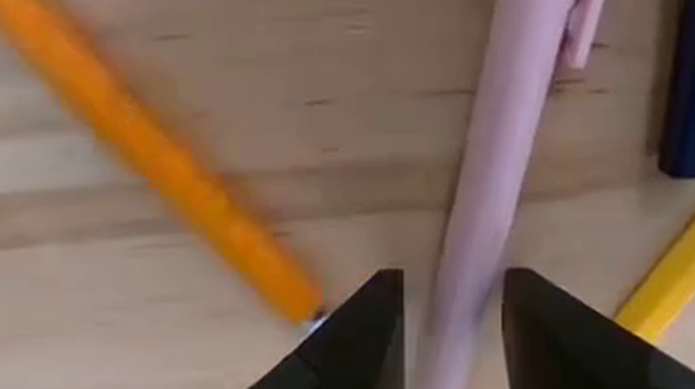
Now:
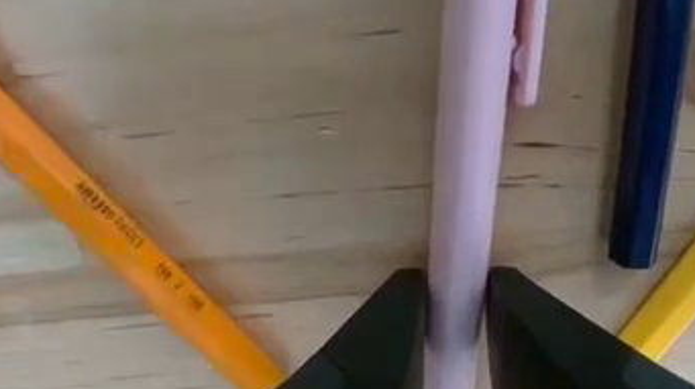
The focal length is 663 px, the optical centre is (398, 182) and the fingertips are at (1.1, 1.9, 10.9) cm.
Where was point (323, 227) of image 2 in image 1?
[357, 137]
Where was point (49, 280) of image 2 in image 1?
[74, 196]
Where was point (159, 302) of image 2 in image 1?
[186, 220]
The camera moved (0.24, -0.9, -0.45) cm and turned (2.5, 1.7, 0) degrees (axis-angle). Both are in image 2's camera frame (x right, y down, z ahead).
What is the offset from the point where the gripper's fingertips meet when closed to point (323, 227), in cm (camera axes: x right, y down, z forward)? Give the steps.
In image 1: (357, 137)
Lens distortion: small
Corrected for the turn = (357, 137) rotated by (-2.5, -1.7, 0) degrees = (337, 166)
Disparity in y = 166 - 227 = -61 px
Pixels from centre = 166 - 182 = -16 px
Depth = (focal length × move down - pixels from centre × move ahead) / disparity = (663 × (-0.9) - (-16) × (-0.45)) / (-61) = (-596.7 - 7.2) / (-61) = -603.9 / (-61) = 9.9 cm
Right of the camera = (x - centre x) × depth / focal length = (323 - 398) × 9.9 / 663 = -1.1 cm
Down from the camera = (y - centre y) × depth / focal length = (227 - 182) × 9.9 / 663 = 0.7 cm
Offset = (right, down, depth) - fingertips = (-1.1, 0.7, 9.9) - (1.1, 1.9, 10.9) = (-2.2, -1.2, -1.0) cm
Would the fingertips close on that exact spot? maybe
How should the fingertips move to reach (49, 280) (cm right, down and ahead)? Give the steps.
In image 1: (74, 196)
Lens distortion: small
Corrected for the turn = (74, 196) rotated by (-2.5, -1.7, 0) degrees = (49, 225)
Disparity in y = 225 - 280 = -55 px
Pixels from centre = 225 - 182 = 43 px
Depth = (focal length × move down - pixels from centre × move ahead) / disparity = (663 × (-0.9) - 43 × (-0.45)) / (-55) = (-596.7 - (-19.35)) / (-55) = -577.35 / (-55) = 10.5 cm
Right of the camera = (x - centre x) × depth / focal length = (49 - 398) × 10.5 / 663 = -5.5 cm
Down from the camera = (y - centre y) × depth / focal length = (280 - 182) × 10.5 / 663 = 1.6 cm
Offset = (right, down, depth) - fingertips = (-5.5, 1.6, 10.5) - (1.1, 1.9, 10.9) = (-6.6, -0.3, -0.4) cm
Would the fingertips close on that exact spot? no
